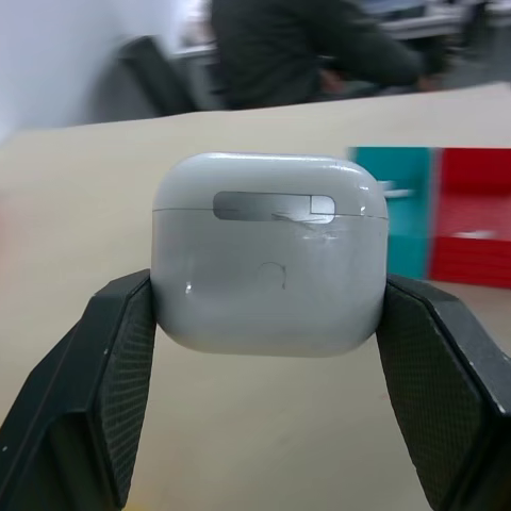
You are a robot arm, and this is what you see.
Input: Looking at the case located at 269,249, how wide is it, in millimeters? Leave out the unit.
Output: 52
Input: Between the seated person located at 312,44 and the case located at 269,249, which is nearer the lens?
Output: case
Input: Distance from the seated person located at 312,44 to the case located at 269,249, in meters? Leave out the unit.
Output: 0.965
